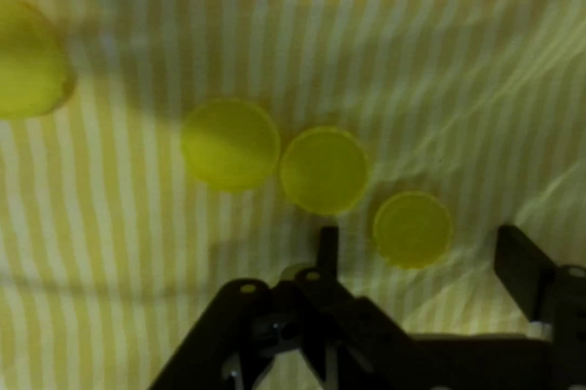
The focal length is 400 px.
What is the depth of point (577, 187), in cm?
15.2
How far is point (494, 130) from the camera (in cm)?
15.1
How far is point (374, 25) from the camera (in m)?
0.127
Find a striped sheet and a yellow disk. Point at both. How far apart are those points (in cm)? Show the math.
Striped sheet: at (511, 102), depth: about 14.7 cm
Yellow disk: at (231, 142), depth: about 13.1 cm
Difference across the image: about 10.0 cm
Depth difference = 14.7 - 13.1 = 1.6 cm
Total distance = sqrt(difference across the image^2 + depth difference^2) = sqrt(10.0^2 + 1.6^2) = 10.1 cm
